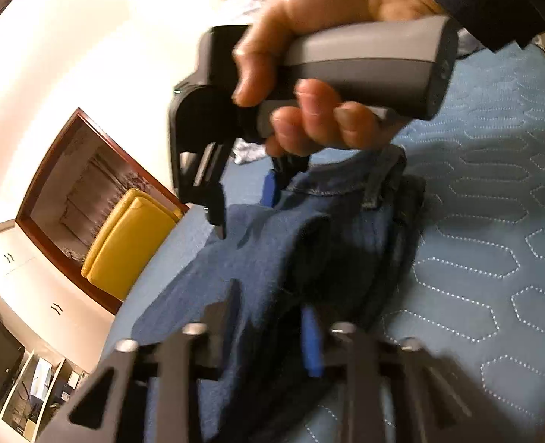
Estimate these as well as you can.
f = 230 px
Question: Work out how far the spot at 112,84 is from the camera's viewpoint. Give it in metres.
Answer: Maybe 1.63 m.

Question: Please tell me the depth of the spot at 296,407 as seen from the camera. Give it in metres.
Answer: It's about 0.10 m away.

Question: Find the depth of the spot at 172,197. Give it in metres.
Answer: Roughly 2.17 m.

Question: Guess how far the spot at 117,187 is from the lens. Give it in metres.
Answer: Close to 3.19 m.

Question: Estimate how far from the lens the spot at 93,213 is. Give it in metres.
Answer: Estimated at 3.10 m.

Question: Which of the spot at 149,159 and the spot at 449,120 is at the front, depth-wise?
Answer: The spot at 449,120 is nearer the lens.

